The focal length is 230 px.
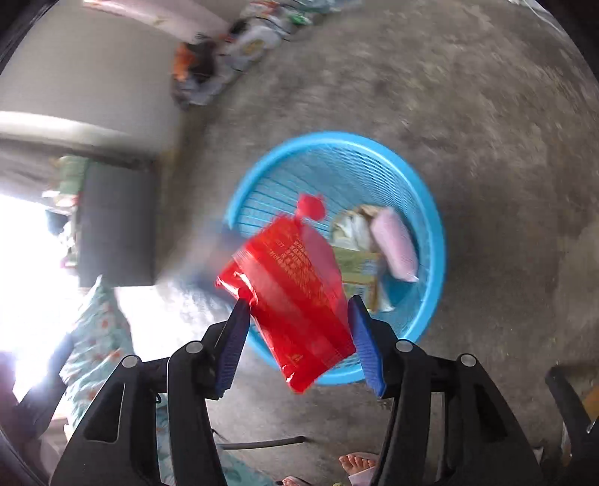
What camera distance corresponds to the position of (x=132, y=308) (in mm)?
1280

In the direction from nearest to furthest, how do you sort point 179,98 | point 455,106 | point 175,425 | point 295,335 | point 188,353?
point 175,425 → point 188,353 → point 295,335 → point 455,106 → point 179,98

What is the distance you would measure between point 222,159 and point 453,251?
25.81 inches

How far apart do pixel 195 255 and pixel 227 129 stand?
0.427 m

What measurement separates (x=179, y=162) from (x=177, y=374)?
1001 mm

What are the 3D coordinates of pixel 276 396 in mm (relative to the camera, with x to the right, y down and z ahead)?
(-52, 384, 503)

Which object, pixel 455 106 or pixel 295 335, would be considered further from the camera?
pixel 455 106

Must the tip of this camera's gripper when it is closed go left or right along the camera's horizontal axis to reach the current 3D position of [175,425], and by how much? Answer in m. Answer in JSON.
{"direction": "left", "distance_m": 0.032}

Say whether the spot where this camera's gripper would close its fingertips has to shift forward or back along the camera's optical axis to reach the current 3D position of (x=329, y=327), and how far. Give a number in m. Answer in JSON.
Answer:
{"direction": "back", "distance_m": 0.024}

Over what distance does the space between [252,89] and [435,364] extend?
2.601 ft

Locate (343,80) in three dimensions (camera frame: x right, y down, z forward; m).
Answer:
(0.108, -0.381, 0.422)

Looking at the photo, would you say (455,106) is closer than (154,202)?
Yes

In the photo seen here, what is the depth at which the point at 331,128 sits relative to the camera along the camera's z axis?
1.442 ft

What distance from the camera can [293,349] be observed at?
0.340 feet

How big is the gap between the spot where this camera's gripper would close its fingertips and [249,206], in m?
0.181

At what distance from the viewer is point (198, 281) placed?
70.3cm

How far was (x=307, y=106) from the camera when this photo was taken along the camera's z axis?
478 mm

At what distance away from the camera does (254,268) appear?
11.8 cm

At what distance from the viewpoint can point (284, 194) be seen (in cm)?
28.8

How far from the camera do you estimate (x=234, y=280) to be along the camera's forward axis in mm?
125

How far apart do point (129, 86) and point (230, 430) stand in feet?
4.867

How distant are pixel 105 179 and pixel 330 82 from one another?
3.224 feet

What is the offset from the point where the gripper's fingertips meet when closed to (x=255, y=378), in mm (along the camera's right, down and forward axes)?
(-113, 319, 416)

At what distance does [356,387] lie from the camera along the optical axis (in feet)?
1.264

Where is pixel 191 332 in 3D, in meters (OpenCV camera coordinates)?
(-0.384, 0.310, 0.740)

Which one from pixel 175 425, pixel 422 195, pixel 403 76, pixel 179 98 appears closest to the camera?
pixel 175 425

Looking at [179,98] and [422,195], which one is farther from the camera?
[179,98]
